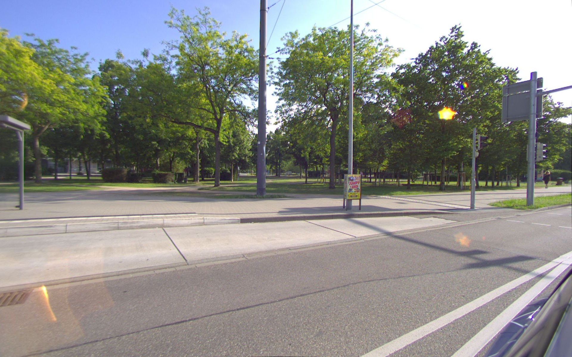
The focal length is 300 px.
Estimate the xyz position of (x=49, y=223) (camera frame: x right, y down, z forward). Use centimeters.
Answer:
(-508, 103, 646)

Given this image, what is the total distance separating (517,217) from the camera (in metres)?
10.5

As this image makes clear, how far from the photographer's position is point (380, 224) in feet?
28.2

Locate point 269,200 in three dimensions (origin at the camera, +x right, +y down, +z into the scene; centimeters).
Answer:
(-57, 111, 1345)

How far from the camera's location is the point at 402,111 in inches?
869

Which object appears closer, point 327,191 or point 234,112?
point 327,191

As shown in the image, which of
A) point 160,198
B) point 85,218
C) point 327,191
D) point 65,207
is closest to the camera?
point 85,218

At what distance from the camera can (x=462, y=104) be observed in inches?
824

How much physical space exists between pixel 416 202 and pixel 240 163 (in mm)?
37588

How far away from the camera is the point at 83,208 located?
355 inches

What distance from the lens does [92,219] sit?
709 centimetres

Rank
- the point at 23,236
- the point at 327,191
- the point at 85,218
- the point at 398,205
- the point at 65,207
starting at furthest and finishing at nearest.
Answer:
the point at 327,191
the point at 398,205
the point at 65,207
the point at 85,218
the point at 23,236

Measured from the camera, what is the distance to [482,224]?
9037 millimetres

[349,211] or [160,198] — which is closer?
[349,211]

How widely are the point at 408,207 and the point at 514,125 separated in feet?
77.5

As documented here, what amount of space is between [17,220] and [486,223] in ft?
41.3

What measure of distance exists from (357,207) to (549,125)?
2858 cm

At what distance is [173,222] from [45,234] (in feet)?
8.44

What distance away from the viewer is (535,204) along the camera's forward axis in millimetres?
14183

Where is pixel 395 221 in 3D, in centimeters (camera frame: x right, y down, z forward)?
(349, 137, 910)

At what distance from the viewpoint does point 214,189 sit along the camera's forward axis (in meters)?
21.4

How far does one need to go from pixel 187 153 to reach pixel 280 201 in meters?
26.5

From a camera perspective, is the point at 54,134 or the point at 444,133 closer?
the point at 444,133
